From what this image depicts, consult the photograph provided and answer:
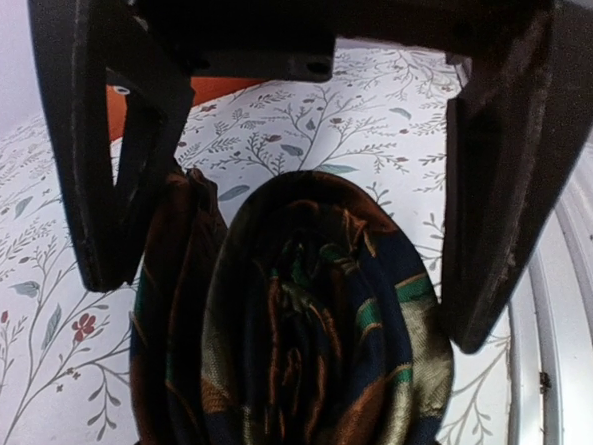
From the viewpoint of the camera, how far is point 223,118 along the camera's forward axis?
0.303 m

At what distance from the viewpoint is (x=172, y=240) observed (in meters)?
0.083

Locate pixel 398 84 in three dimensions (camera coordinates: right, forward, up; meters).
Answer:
(0.110, 0.336, 0.148)

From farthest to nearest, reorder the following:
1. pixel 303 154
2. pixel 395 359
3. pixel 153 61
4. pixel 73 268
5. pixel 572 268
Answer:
pixel 303 154
pixel 73 268
pixel 572 268
pixel 153 61
pixel 395 359

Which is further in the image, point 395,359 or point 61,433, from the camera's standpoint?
point 61,433

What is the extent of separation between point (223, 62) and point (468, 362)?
137 mm

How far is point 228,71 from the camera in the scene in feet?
0.345

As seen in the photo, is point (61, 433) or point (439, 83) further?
point (439, 83)

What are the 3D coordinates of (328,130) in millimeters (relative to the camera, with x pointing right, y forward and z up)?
(25, 261, 72)

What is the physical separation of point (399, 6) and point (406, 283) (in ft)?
0.216

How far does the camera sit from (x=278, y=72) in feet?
0.338

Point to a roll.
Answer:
[312,332]

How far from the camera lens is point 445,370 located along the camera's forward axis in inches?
2.52

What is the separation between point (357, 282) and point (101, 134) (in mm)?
67

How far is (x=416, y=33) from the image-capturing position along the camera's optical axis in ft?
0.255

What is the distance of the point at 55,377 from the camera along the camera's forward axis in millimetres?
116

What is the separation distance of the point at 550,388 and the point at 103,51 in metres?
0.174

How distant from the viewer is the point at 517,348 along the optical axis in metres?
0.109
